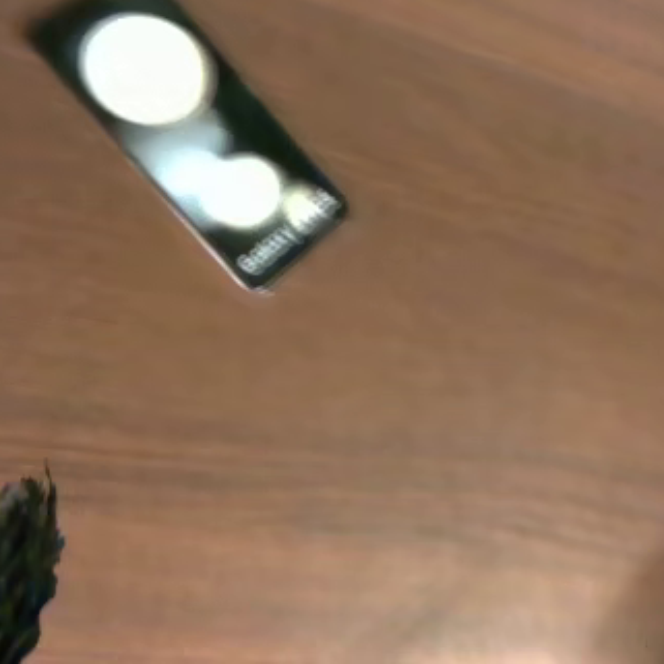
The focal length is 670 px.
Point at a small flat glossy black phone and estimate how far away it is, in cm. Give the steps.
Pixel: (187, 127)
Edges: (136, 166), (240, 78)
Apparent size = sqrt((240 - 136)^2 + (166 - 78)^2) = 136 px
Physical size: about 7.1 cm
Depth = focal length * physical size / apparent size = 670 * 7.1 / 136 = 35.0 cm
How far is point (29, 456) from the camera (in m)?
0.291
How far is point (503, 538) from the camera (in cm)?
35.8
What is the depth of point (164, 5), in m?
0.340
